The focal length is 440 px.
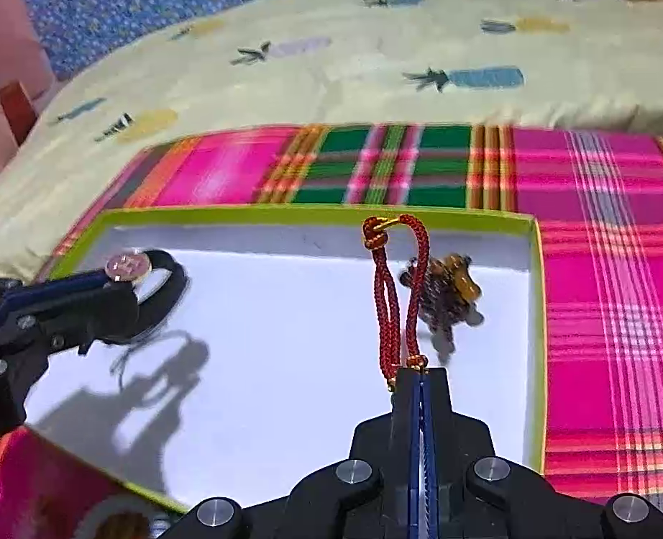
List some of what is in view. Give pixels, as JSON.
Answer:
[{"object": "white beaded bracelet", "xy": [112, 532]}]

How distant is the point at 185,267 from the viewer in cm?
26.5

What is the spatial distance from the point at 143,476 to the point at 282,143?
261 mm

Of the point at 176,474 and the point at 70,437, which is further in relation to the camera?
the point at 70,437

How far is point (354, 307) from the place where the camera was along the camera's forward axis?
21.4 cm

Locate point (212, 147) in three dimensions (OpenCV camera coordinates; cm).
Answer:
(-10.8, -10.6, 37.4)

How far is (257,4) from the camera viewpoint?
1110 millimetres

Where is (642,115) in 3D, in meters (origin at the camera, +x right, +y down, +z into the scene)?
(0.378, -0.198, 0.427)

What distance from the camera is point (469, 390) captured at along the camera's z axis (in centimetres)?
16.9

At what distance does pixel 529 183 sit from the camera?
0.818 feet

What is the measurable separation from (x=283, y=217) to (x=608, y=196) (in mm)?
192

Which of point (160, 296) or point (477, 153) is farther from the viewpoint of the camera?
point (477, 153)

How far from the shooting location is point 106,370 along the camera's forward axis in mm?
222

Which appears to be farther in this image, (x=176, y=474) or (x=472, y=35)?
(x=472, y=35)

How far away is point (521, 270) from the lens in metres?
0.202

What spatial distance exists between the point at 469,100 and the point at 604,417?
43.9 centimetres

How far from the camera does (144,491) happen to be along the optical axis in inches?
5.34

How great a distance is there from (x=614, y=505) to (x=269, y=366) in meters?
0.163
